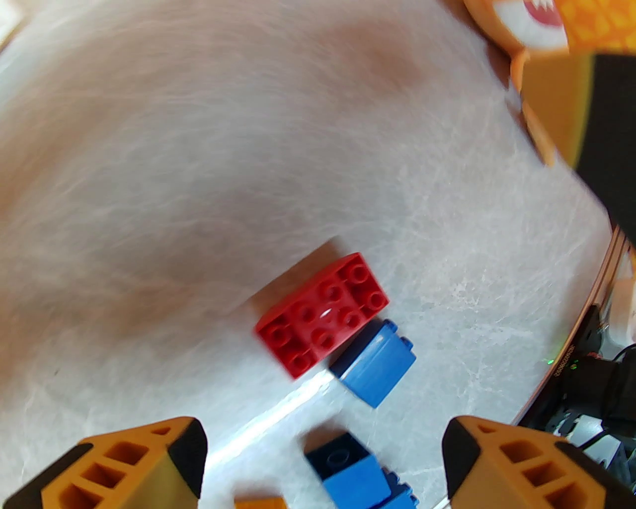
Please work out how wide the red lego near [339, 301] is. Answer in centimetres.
Something like 3.3 centimetres.

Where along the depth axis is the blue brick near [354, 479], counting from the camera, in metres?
Close to 0.147 metres.

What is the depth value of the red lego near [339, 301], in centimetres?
15.6 centimetres from the camera.

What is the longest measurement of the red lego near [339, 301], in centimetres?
It's about 6.2 centimetres long.

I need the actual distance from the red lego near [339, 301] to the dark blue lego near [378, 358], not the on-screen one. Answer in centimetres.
Just about 4.2 centimetres.

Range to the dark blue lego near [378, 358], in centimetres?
Depth: 17.0 centimetres.

